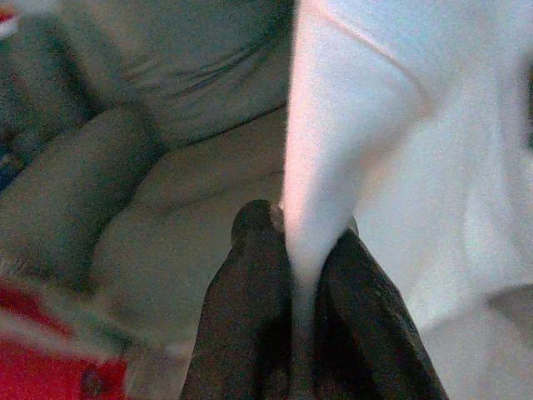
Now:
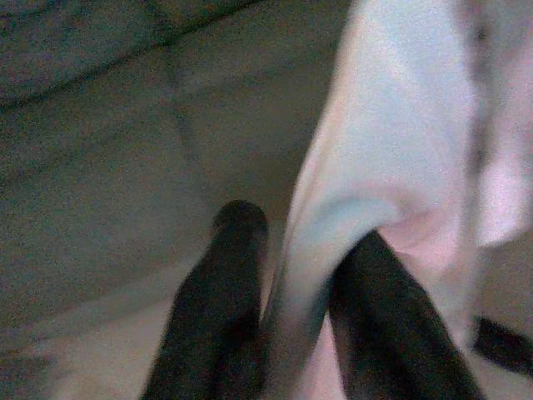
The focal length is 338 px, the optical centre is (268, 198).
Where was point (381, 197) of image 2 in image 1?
moved
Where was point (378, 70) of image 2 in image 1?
moved
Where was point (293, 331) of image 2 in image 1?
moved
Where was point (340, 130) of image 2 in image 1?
moved
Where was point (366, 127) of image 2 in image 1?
moved
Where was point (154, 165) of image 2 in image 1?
hidden
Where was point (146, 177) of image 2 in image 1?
hidden
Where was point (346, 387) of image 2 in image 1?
on the gripper
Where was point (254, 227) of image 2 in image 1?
on the gripper
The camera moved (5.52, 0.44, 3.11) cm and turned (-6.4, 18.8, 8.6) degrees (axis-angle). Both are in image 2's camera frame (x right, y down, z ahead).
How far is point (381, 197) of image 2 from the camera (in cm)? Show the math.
In image 1: it moved, so can't triangulate
Estimated depth ≈ 7.5 cm
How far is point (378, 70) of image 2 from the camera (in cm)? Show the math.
In image 1: it moved, so can't triangulate
Estimated depth ≈ 7.5 cm
